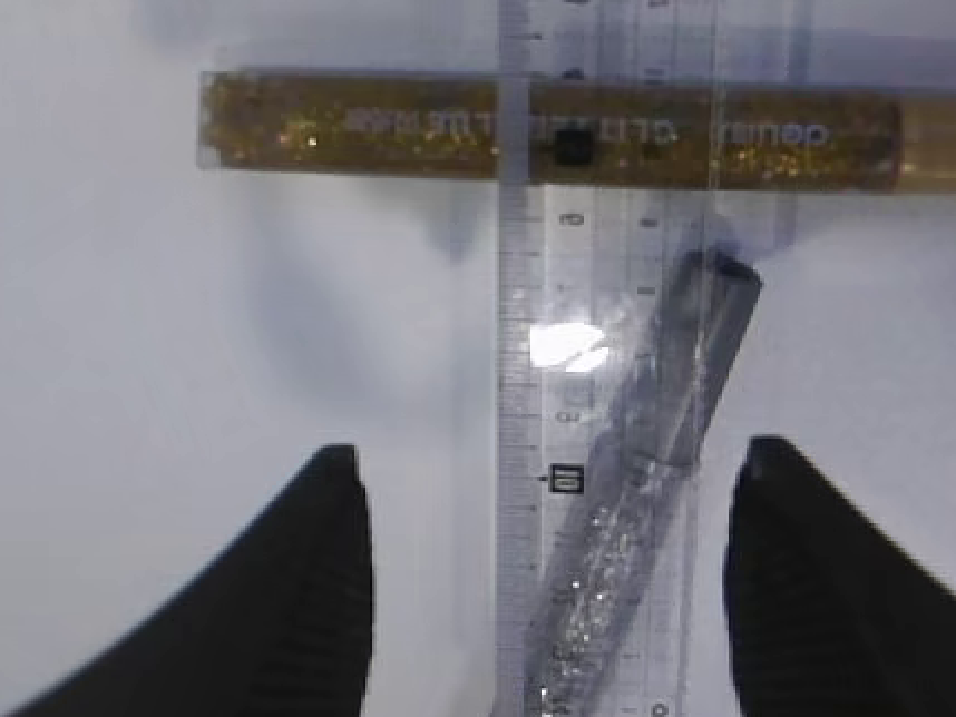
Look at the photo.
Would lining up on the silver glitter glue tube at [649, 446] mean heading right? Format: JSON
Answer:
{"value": true}
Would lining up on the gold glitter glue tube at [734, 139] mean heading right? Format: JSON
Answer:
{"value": true}
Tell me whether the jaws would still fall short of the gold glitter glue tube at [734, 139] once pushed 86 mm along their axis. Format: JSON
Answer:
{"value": false}
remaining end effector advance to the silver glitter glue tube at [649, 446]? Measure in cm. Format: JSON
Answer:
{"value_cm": 3.6}
